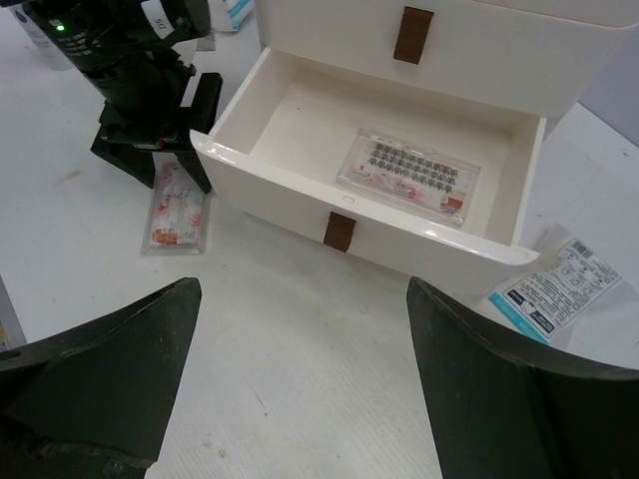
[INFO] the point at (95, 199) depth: 446 mm.
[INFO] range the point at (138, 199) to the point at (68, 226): 80 mm.
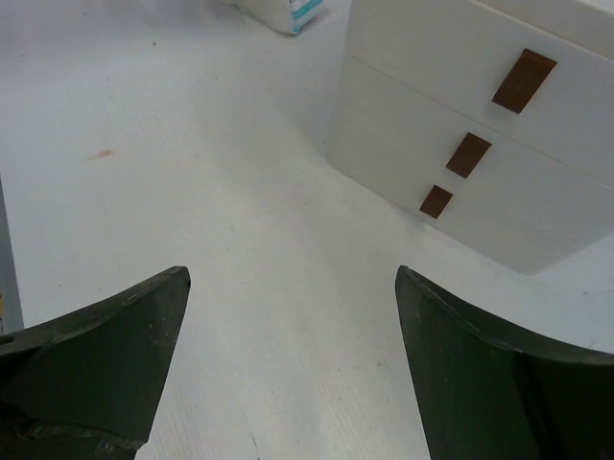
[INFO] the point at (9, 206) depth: 390 mm.
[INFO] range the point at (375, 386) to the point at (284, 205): 203 mm.
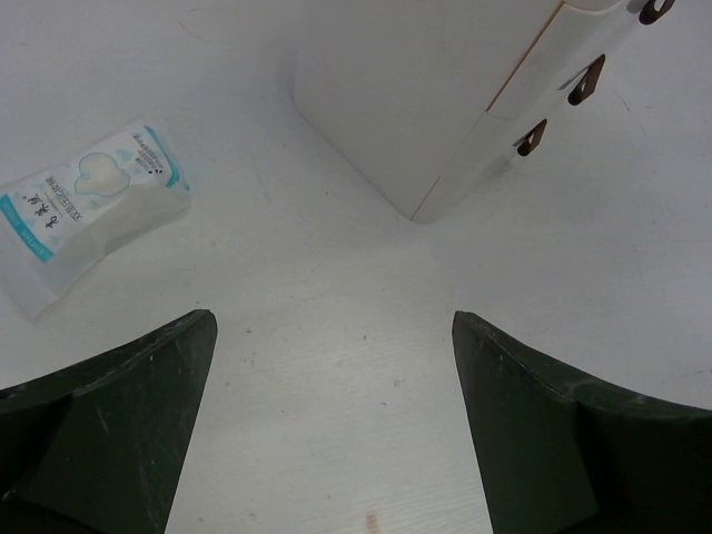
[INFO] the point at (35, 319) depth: 324 mm.
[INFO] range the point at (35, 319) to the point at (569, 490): 371 mm.
